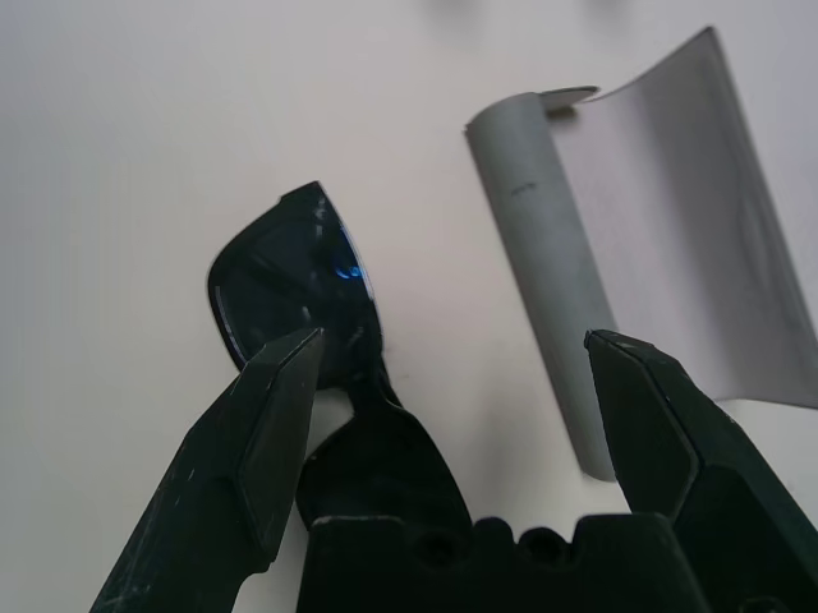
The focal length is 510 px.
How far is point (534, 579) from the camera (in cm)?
5.6
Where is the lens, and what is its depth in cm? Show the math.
Position in the image: (302, 275)
Edges: (220, 331), (363, 268)
Apparent size = sqrt((363 - 220)^2 + (331 - 268)^2) = 156 px
Physical size: about 5.1 cm
Depth = focal length * physical size / apparent size = 510 * 5.1 / 156 = 16.7 cm
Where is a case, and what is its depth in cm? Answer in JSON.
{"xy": [638, 243], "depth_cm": 22.8}
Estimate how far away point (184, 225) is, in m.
0.17
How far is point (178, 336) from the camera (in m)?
0.17
